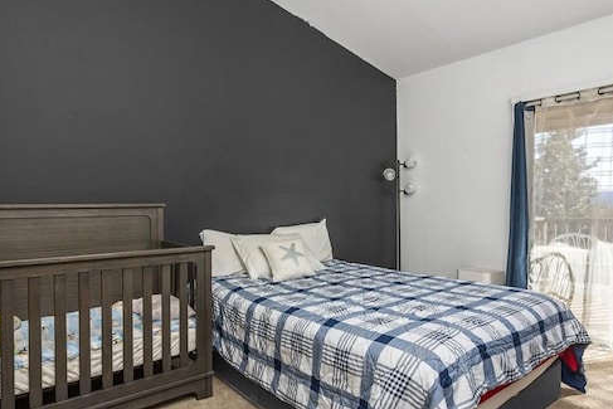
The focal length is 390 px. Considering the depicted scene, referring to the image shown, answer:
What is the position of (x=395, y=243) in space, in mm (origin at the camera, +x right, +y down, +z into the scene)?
(1023, 458, 4582)

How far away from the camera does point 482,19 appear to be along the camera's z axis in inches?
131

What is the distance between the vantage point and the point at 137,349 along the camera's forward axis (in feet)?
6.36

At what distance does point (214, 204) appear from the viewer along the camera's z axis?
311 centimetres

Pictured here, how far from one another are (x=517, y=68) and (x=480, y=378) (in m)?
3.04

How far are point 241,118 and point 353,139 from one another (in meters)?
1.37

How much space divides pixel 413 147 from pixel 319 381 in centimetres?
330

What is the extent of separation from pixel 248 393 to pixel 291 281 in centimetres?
81

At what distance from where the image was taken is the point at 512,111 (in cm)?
363

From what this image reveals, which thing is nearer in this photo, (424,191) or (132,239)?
(132,239)

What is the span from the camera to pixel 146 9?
2.78m

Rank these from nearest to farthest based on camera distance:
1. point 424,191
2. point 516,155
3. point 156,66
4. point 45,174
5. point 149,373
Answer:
point 149,373 < point 45,174 < point 156,66 < point 516,155 < point 424,191

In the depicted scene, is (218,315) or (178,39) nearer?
(218,315)

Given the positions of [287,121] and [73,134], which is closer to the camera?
[73,134]

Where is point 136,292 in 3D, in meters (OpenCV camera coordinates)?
(-1.14, 0.59, 2.50)

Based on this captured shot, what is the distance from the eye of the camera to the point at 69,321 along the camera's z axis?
2100mm

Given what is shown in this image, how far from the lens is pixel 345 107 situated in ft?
13.5

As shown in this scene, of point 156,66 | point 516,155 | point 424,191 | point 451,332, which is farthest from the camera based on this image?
point 424,191

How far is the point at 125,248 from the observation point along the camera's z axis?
98.3 inches

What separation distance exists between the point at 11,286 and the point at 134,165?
1.28 meters

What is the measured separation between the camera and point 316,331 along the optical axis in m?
1.73

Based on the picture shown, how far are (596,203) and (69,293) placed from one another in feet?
12.5

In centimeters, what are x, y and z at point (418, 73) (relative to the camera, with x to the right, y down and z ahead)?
(120, -142, 437)
